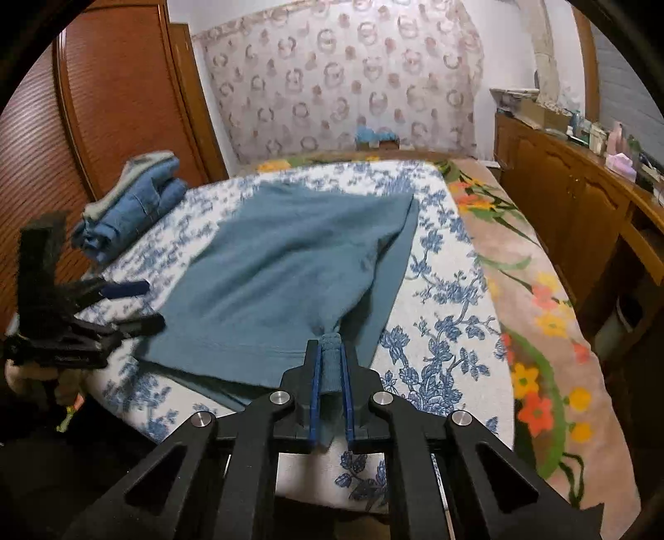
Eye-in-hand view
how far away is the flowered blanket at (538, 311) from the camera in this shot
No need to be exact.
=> 465 mm.
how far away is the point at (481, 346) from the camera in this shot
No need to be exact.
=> 164 mm.
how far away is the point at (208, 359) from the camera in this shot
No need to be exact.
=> 179 mm.
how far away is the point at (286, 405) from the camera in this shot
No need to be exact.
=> 77 mm.
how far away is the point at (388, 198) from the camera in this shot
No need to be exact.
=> 299 mm.
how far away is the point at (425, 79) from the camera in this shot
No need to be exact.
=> 1455 mm.
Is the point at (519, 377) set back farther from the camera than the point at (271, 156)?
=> No.
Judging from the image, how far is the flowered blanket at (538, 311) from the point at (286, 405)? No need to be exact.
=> 641 mm.
